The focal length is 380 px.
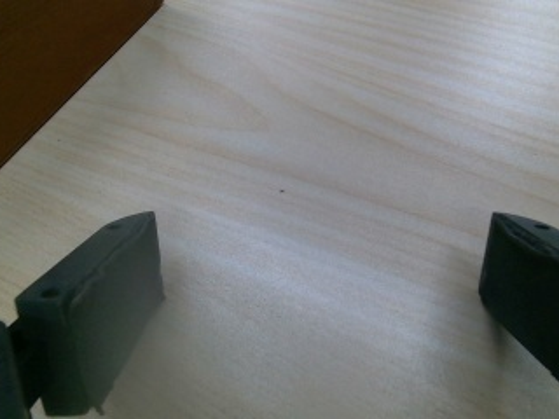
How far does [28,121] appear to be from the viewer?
0.14 metres

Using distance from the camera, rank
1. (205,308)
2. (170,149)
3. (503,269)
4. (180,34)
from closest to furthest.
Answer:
1. (503,269)
2. (205,308)
3. (170,149)
4. (180,34)

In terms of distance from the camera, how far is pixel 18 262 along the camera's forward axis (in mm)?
117

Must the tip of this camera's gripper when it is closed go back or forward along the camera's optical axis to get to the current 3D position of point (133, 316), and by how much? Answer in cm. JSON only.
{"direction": "back", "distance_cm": 3.1}

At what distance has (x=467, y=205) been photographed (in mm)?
118

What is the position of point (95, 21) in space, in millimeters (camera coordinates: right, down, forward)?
(-73, -74, 151)

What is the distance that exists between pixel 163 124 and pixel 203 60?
35 mm

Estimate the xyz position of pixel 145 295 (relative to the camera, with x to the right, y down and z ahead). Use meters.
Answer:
(-0.031, 0.020, 0.087)

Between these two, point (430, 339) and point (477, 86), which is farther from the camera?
point (477, 86)

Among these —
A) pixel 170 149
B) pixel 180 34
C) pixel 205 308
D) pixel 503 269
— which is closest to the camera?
pixel 503 269

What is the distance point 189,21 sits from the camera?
0.550 feet

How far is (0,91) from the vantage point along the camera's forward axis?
0.422 feet

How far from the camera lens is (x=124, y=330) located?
0.08 m

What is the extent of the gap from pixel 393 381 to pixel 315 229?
0.153 feet

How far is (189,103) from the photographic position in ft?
0.48

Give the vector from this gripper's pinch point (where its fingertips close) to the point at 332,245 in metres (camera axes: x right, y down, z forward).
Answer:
(0.005, 0.002, 0.002)

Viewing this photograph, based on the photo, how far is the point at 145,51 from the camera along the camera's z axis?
16.2 cm

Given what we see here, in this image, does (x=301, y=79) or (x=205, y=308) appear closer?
(x=205, y=308)

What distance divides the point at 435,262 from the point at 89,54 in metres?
0.15

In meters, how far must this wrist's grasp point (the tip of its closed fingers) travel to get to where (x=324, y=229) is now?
0.005

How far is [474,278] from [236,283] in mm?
65

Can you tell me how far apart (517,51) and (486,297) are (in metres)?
0.11

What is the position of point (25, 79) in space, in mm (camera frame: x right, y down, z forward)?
(-90, -46, 135)

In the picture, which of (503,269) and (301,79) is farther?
(301,79)

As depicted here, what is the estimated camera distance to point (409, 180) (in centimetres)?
12.2

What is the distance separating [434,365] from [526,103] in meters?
0.10

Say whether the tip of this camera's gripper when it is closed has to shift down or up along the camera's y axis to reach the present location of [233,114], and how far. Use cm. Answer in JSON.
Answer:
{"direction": "up", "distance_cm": 4.4}
